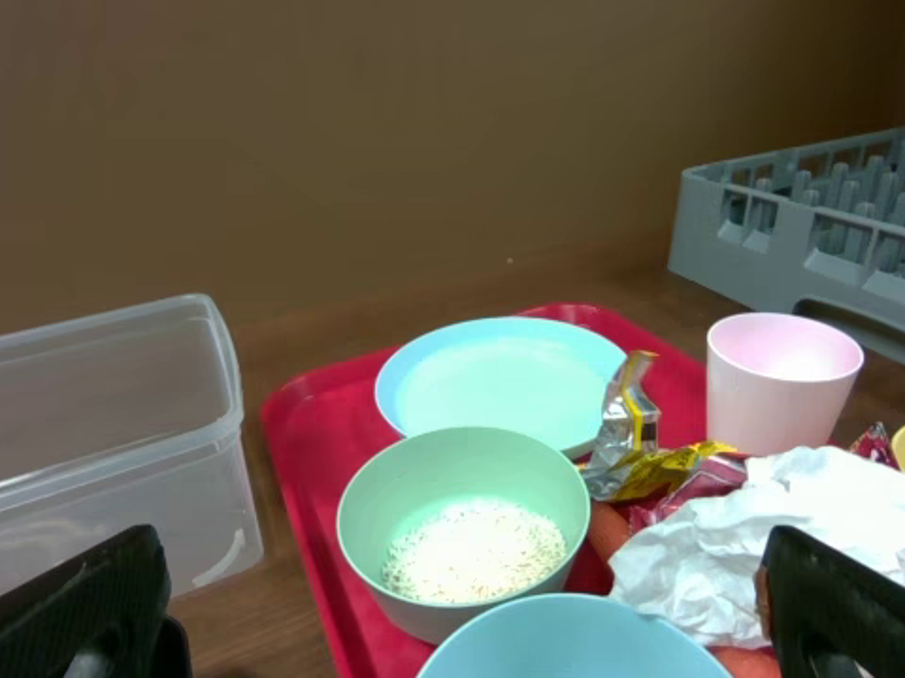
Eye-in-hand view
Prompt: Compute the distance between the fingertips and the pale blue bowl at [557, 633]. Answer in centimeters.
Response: 16.9cm.

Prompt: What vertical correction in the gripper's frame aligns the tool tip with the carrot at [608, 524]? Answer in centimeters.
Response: Down: 14.4cm.

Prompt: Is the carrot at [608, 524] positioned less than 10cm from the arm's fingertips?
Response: Nope.

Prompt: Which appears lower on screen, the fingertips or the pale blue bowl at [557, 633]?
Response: The pale blue bowl at [557, 633].

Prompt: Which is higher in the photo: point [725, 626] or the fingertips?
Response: The fingertips.

